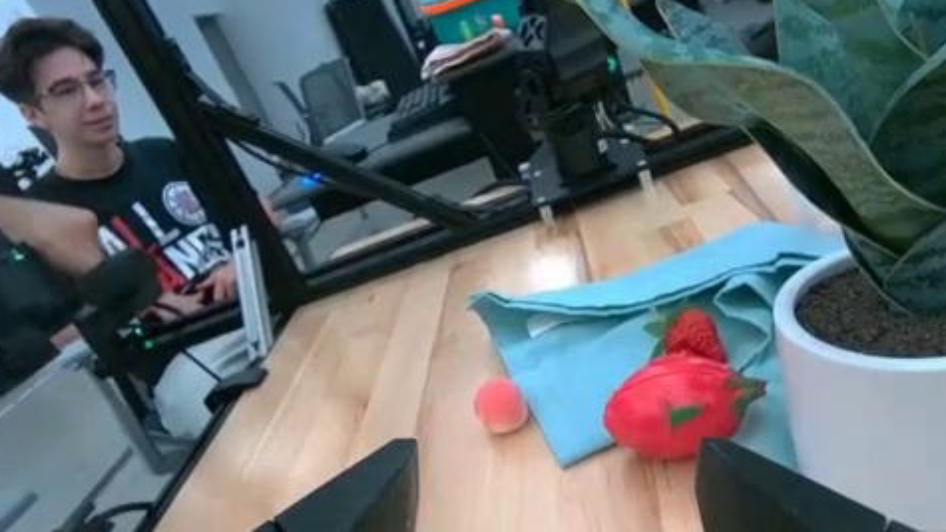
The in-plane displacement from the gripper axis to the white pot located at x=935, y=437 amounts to 5 inches right and 2 inches down.
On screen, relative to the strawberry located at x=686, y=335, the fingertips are lower.
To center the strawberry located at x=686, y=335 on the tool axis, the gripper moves 4 inches right and 3 inches down.
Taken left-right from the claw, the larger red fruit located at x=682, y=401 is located 3 inches right.
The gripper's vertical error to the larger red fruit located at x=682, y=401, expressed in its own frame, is 3 inches down.
